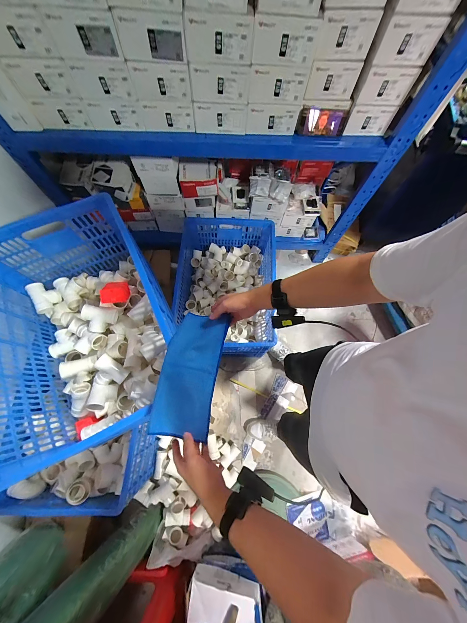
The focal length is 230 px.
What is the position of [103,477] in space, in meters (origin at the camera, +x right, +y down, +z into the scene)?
(-0.497, 0.634, 0.879)

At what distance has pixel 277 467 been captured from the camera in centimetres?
118.7

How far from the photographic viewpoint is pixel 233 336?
1137 millimetres

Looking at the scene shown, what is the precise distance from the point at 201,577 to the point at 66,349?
0.941 metres

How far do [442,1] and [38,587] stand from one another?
193.7cm

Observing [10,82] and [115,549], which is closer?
[10,82]

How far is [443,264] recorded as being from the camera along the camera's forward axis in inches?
9.84

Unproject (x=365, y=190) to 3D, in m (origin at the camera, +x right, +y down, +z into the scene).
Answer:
(0.552, -0.508, 0.963)

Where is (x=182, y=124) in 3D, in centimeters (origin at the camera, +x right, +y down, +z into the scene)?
(-17.2, -62.5, 77.2)

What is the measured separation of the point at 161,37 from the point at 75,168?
62.7 cm

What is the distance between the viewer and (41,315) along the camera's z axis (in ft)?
2.794

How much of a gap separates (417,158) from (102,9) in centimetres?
121.7

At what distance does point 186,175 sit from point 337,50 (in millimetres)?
621

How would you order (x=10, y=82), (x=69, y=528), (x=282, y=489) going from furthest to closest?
(x=282, y=489), (x=69, y=528), (x=10, y=82)

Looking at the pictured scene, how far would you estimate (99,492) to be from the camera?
86.0 cm

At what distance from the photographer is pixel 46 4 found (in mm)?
513

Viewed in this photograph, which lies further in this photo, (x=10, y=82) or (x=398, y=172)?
(x=398, y=172)

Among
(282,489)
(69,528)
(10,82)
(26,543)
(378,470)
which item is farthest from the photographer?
(282,489)

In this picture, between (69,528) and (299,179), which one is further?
(299,179)

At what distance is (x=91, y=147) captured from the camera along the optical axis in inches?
32.71

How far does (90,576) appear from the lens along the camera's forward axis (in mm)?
753

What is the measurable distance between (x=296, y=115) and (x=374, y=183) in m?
0.427

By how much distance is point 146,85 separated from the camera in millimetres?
666
